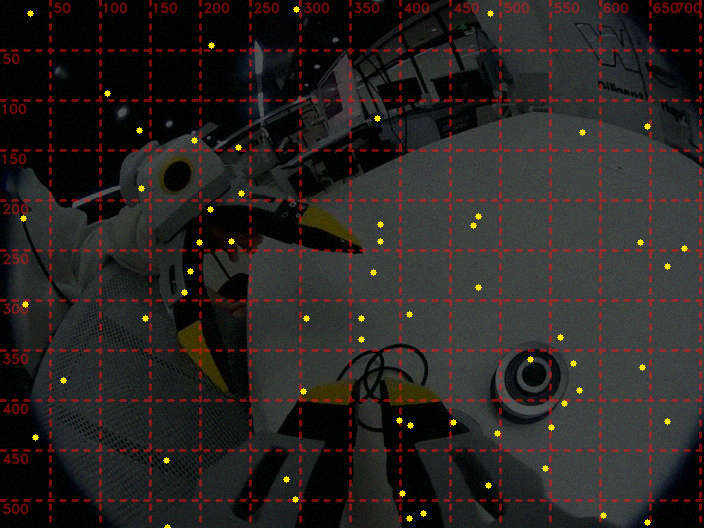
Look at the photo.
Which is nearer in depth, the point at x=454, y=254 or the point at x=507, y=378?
point at x=507, y=378
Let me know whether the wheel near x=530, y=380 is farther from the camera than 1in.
Yes
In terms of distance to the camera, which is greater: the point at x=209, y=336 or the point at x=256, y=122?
point at x=256, y=122
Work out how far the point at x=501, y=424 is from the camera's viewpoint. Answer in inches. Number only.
3.4
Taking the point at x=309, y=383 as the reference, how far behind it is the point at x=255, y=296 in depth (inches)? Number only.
5.4
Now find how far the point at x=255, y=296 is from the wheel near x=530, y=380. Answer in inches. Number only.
12.3
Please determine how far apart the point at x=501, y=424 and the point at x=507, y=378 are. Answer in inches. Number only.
1.1
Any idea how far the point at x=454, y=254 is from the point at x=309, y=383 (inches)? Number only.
6.5
